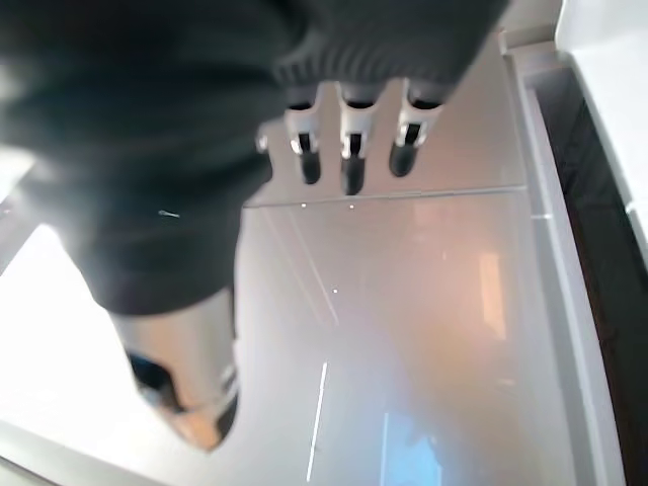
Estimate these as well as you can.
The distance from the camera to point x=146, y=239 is 0.056 m.
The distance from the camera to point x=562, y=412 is 0.213 m.
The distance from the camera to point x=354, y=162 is 0.185 m.
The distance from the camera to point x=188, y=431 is 0.084 m.
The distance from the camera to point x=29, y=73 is 0.042 m.
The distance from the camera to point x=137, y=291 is 0.061 m.
